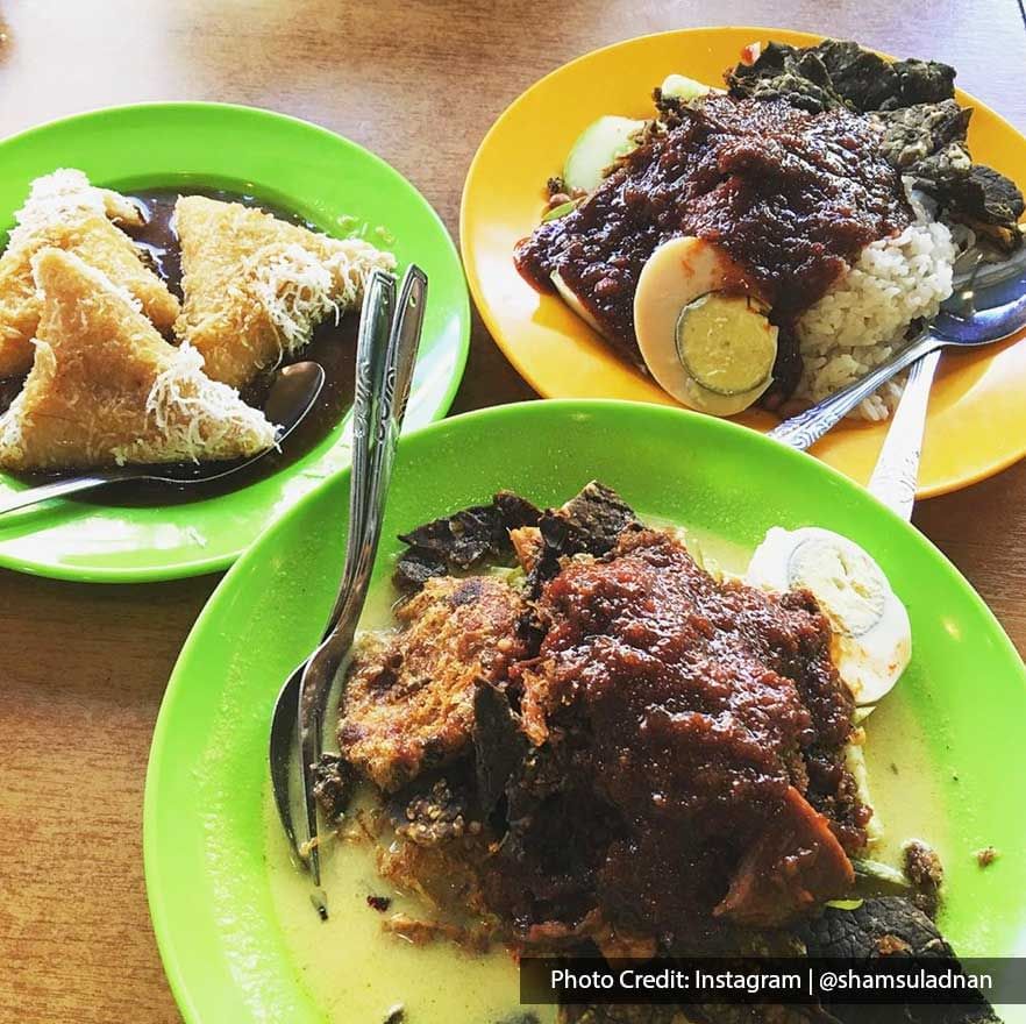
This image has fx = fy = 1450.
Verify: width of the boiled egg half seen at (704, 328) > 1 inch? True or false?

True

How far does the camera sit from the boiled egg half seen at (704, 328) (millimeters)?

Around 424 millimeters

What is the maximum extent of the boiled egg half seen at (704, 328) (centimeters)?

Around 5.4 centimeters

